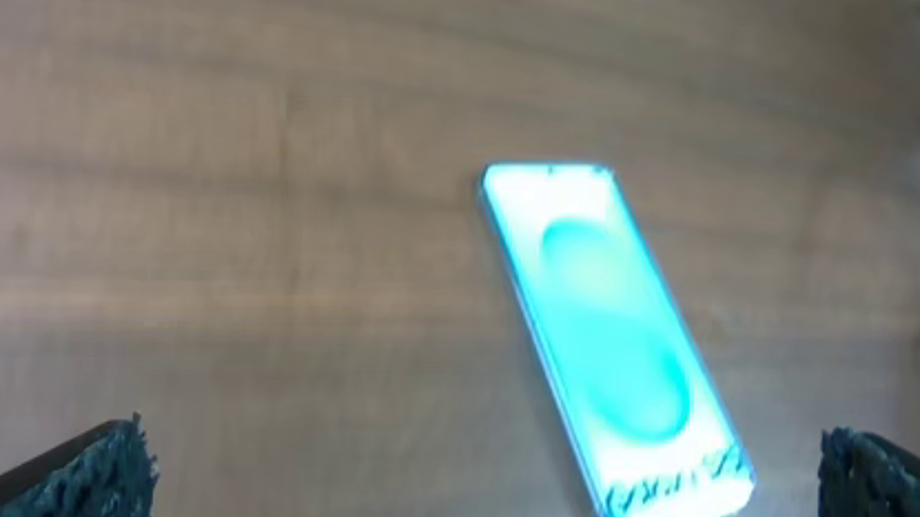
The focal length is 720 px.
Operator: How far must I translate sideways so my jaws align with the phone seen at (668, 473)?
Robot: My estimate is 0.059 m right.
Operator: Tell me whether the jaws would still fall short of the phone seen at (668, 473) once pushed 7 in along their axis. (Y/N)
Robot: N.
